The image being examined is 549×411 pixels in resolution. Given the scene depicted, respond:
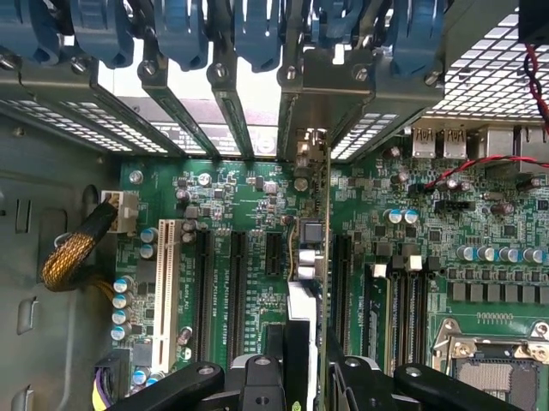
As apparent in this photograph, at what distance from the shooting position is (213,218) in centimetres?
20.5

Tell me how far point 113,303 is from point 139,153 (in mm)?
89

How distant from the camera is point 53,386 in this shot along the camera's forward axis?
161 millimetres

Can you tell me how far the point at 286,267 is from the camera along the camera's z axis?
0.669 feet

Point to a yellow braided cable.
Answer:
[74,256]

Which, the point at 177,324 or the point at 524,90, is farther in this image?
the point at 177,324

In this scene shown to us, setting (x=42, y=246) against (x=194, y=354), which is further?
(x=194, y=354)

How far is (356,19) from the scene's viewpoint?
0.089 metres

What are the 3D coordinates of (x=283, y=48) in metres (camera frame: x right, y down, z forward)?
(0.003, -0.045, 0.095)

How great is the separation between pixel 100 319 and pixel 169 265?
0.055m

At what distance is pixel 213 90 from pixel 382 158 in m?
0.136

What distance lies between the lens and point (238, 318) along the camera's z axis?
0.202m

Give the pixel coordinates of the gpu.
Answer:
[324, 222]

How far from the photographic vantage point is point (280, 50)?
91mm

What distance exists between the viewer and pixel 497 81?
130 millimetres

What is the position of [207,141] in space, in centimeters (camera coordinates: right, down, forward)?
(-3.3, -3.4, 16.9)

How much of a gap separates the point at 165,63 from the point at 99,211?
3.37 inches

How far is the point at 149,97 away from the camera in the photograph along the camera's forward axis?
0.367 ft

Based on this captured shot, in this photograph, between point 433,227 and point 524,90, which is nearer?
point 524,90
